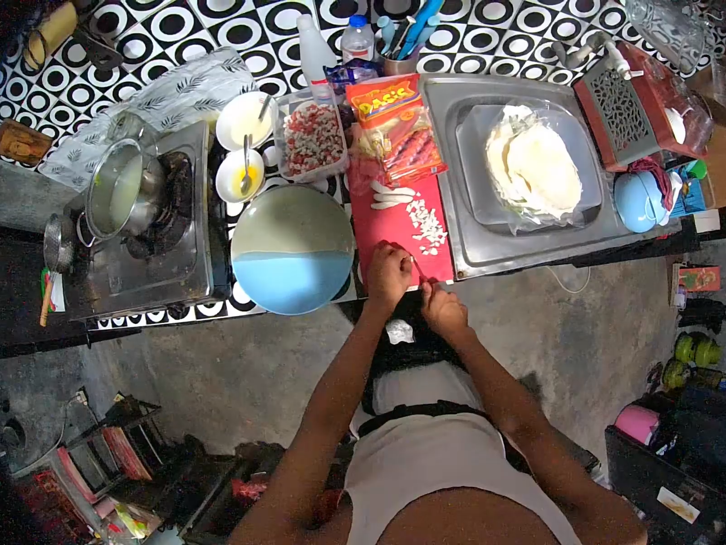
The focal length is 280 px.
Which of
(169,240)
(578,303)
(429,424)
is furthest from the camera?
(578,303)

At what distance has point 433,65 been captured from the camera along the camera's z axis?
515 mm

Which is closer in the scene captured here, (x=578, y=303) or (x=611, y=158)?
(x=611, y=158)

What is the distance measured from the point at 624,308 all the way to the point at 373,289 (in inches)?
76.92

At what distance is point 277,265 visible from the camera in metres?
0.545

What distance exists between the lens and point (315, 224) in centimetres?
53.0

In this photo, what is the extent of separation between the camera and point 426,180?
0.542 m

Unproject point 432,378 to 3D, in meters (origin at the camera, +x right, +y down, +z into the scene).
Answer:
(0.115, 0.180, 0.441)

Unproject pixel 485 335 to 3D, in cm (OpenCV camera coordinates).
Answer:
(59.2, 31.3, 124.5)

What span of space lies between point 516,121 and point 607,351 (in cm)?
169.4

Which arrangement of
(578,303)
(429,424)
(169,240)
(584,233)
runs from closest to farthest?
(429,424) → (169,240) → (584,233) → (578,303)

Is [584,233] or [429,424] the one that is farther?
[584,233]

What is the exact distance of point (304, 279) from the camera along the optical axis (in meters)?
0.542

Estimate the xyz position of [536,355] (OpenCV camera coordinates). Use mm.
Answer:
(951, 472, 1280)

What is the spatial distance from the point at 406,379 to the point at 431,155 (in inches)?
16.84

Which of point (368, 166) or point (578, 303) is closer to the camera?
point (368, 166)

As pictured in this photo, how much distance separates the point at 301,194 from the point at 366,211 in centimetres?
13.7

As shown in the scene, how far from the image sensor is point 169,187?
0.461m

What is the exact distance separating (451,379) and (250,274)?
43.8 centimetres

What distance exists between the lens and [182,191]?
0.461 m

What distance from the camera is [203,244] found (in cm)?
46.0

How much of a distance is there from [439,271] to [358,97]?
38.9 centimetres

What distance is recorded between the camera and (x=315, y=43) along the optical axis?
375mm
